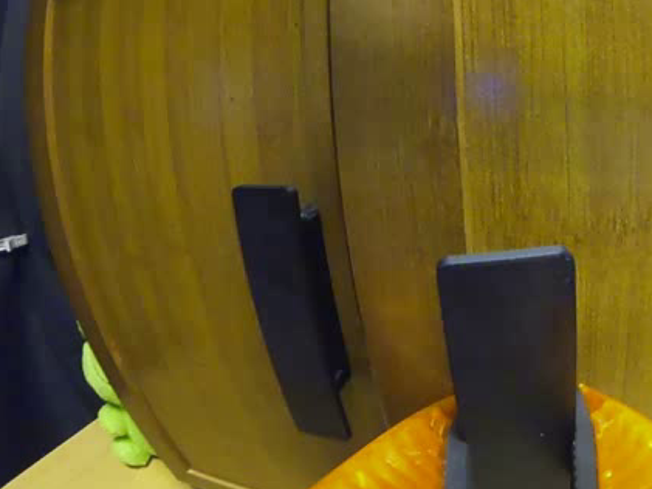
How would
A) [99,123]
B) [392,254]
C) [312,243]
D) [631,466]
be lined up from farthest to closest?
[99,123] → [312,243] → [392,254] → [631,466]

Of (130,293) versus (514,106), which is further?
(130,293)

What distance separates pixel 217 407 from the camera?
0.344 m

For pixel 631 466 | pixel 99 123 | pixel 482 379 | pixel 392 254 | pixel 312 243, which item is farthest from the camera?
pixel 99 123

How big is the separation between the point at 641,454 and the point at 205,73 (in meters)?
0.246

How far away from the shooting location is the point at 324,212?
233 mm

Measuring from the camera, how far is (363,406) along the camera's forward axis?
0.282 meters

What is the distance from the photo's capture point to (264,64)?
21.9cm

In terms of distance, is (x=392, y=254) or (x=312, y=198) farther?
(x=312, y=198)

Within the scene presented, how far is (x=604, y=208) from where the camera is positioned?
0.171 m

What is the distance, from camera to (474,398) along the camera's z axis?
111 millimetres

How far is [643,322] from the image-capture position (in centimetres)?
18.3

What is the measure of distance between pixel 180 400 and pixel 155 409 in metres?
0.049

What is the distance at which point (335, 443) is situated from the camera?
0.312 metres

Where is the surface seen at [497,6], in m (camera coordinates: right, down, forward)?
(0.056, -0.096, 0.150)

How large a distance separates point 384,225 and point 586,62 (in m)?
0.101

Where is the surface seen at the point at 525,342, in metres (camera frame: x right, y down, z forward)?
(0.042, 0.026, 0.102)

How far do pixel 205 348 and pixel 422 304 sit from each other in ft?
0.644

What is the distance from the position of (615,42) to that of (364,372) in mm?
223

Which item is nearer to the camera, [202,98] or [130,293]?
[202,98]

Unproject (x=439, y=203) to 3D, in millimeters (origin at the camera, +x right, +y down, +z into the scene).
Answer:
(34, -14, 146)

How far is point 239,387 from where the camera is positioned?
32.0 cm

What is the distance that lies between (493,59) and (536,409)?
0.132 metres
